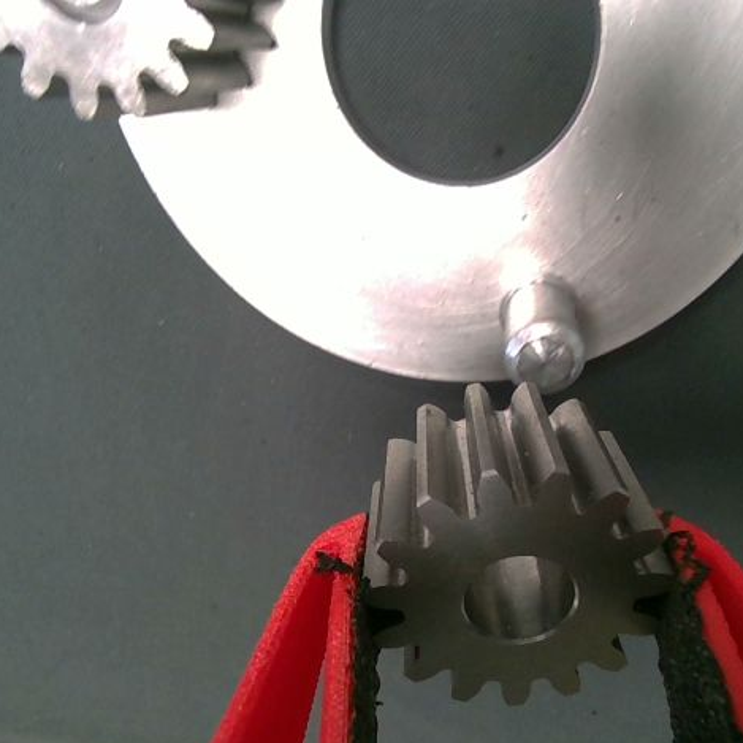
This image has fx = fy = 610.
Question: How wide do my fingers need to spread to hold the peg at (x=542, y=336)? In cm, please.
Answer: Approximately 1.5 cm.

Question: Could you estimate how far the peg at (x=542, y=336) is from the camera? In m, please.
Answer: Approximately 0.113 m.

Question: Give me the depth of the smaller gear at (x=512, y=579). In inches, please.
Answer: Approximately 3.6 in.

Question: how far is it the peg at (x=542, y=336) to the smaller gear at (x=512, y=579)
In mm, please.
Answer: Approximately 44 mm.

